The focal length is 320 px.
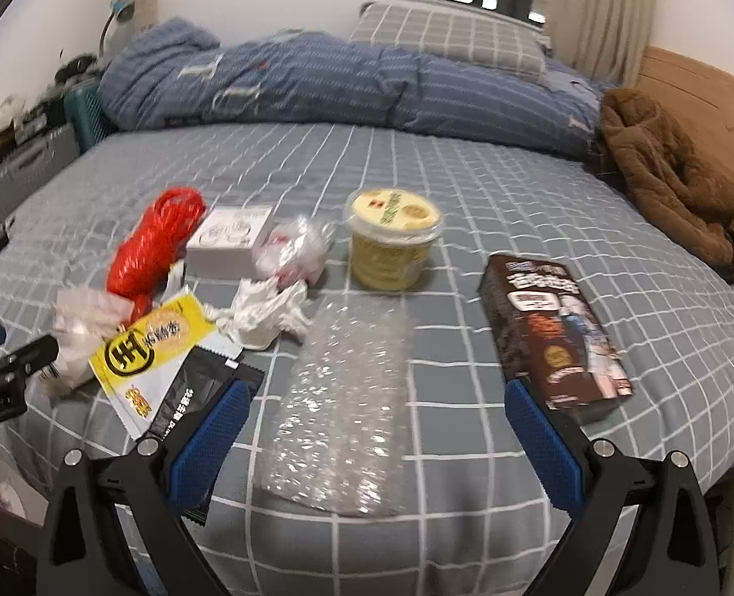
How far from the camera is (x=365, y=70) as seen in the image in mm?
606

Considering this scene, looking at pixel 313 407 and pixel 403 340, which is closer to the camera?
pixel 313 407

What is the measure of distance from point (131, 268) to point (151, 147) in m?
0.642

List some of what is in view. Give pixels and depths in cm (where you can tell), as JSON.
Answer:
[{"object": "rolled blue duvet", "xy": [322, 90], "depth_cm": 63.3}, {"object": "crumpled white tissue", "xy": [266, 314], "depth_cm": 21.1}, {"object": "small scrunched clear wrapper", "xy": [296, 255]}, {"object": "wooden headboard", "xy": [705, 110]}, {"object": "black sachet", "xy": [194, 391], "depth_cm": 18.4}, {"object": "lid", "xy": [391, 240], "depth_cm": 23.7}]

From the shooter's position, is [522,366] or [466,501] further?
[522,366]

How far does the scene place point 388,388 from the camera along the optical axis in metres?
0.195

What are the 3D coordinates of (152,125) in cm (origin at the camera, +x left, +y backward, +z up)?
(68.9, -71.6, 54.1)

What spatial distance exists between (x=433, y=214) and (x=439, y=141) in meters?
0.543

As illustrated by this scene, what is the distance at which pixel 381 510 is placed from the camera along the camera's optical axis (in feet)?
0.471

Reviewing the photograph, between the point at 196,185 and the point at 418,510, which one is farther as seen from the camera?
the point at 196,185

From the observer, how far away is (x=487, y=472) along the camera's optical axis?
0.544 ft

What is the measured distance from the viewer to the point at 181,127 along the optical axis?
73.2cm

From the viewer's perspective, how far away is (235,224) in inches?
11.01

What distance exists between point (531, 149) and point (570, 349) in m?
0.799

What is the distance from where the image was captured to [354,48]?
24.04 inches

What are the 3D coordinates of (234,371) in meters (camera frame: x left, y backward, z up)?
(0.092, -0.200, -0.051)

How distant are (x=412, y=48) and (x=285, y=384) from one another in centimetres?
92.9

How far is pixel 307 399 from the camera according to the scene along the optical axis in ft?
0.610
